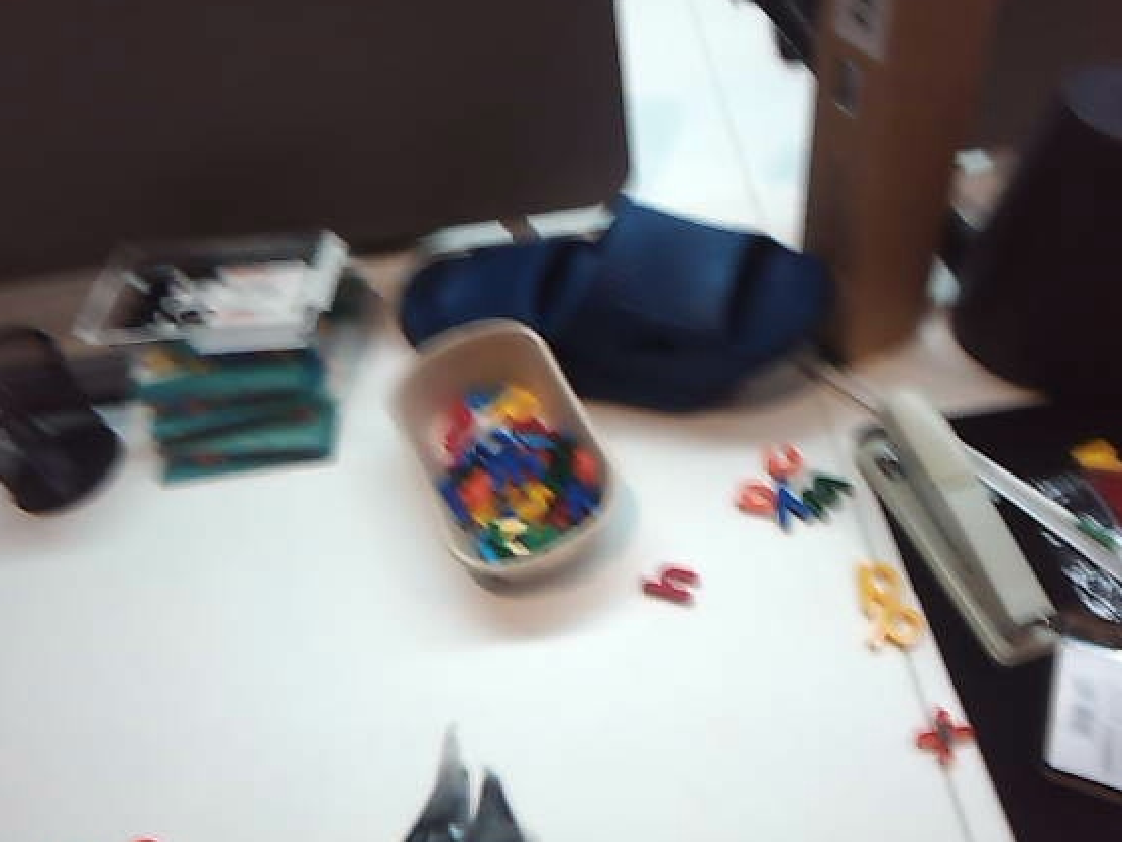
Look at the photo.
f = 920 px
<question>Along whichever side is longest, how long is the stapler? No need to be exact. Answer in a sentence.</question>
<answer>Along its longest axis, the stapler measures 16 centimeters.</answer>
